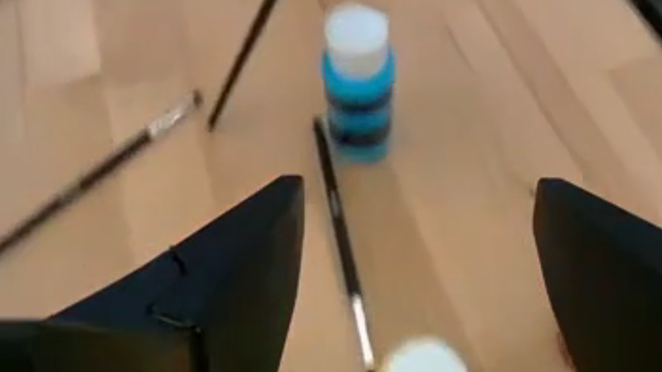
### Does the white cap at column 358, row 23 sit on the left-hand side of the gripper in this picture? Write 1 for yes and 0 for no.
1

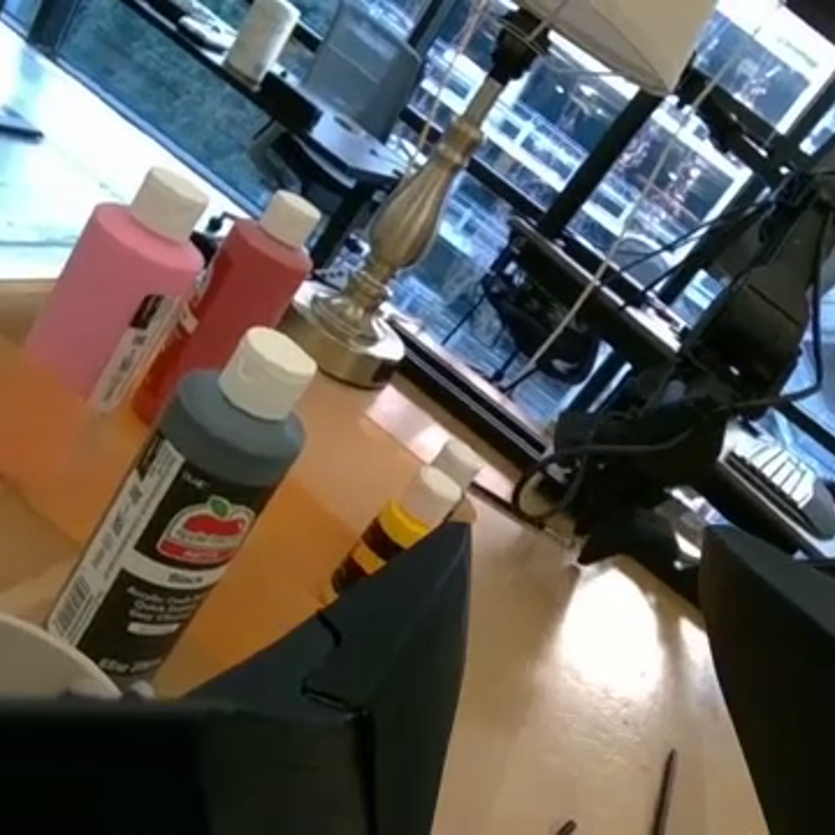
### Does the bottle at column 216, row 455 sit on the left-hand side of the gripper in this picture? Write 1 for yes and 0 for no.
1

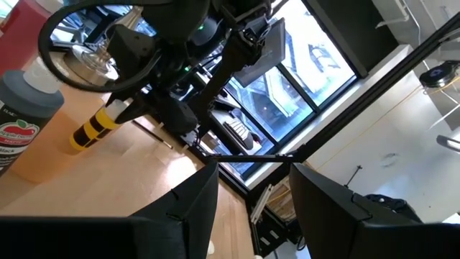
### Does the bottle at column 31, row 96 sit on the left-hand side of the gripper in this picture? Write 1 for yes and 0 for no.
1

